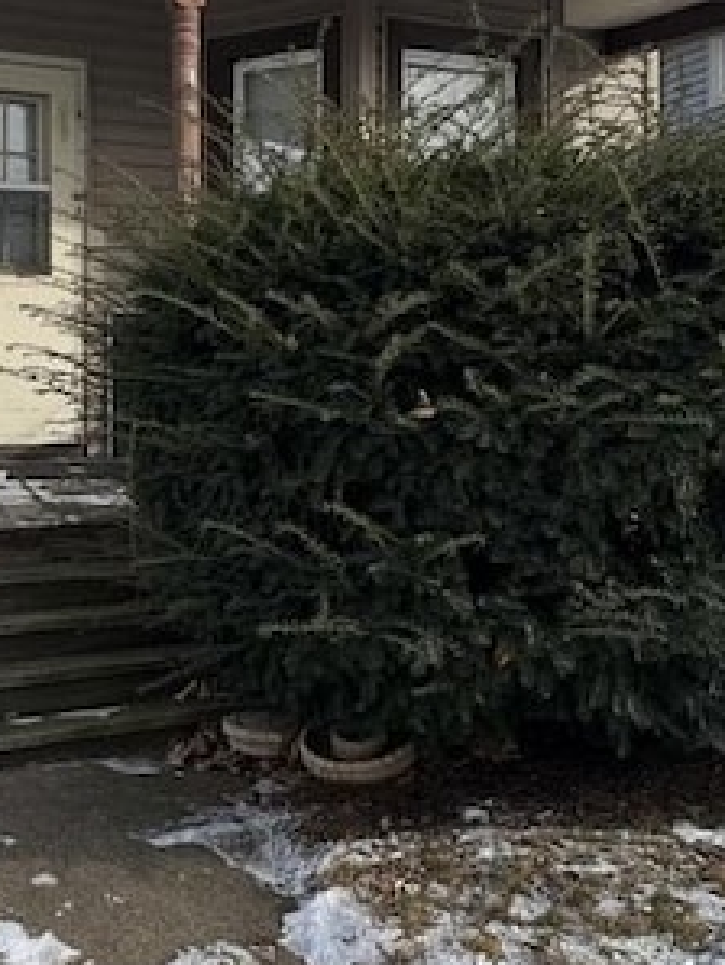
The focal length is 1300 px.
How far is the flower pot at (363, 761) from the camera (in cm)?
405.9
